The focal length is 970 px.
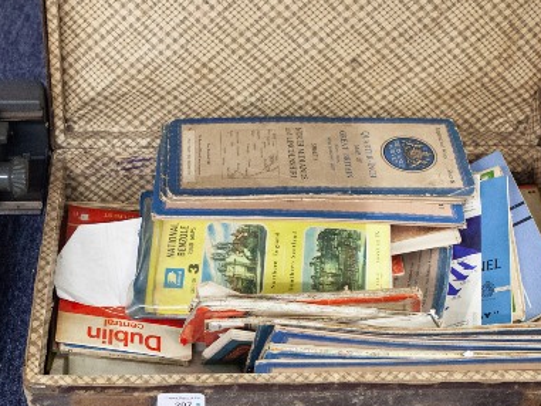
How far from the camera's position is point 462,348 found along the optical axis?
1.15 meters

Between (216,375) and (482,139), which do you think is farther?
(482,139)

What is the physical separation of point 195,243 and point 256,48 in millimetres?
289

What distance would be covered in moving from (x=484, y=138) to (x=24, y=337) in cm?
75

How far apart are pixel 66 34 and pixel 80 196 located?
278 millimetres

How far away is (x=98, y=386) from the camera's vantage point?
1.10 metres

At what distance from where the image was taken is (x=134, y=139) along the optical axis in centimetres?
140

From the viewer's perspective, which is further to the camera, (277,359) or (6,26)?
(6,26)

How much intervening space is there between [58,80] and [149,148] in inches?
6.8

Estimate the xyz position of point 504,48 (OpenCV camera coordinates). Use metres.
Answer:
(0.32, -0.21, 1.36)

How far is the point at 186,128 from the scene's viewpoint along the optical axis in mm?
1347

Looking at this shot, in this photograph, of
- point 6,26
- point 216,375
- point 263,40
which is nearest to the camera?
point 216,375

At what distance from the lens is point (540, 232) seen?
1434 millimetres

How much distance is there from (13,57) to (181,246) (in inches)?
37.7

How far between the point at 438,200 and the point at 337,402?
299 millimetres

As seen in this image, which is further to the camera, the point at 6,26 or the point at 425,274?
the point at 6,26

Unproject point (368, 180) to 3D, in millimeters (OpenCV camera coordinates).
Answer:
(125, -29, 1277)

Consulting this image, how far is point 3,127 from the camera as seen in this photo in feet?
4.17

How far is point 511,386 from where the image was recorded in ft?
3.78

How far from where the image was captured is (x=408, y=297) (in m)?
1.22

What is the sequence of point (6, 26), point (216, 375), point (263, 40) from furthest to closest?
point (6, 26) → point (263, 40) → point (216, 375)

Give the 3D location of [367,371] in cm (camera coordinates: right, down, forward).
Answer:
(11, 19, 112)

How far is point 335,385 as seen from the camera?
1.12m
